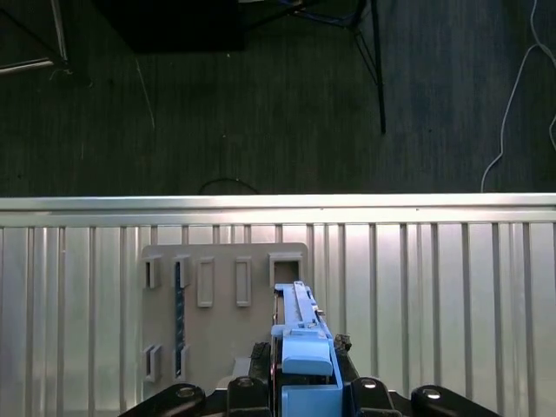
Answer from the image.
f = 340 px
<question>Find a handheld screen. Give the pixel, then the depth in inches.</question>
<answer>No handheld screen in this image.</answer>
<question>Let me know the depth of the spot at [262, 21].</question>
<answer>46.0 inches.</answer>
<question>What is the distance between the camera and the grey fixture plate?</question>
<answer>16.5 inches.</answer>
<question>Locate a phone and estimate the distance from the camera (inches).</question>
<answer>Not found.</answer>
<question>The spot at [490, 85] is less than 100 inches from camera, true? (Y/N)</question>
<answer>Y.</answer>
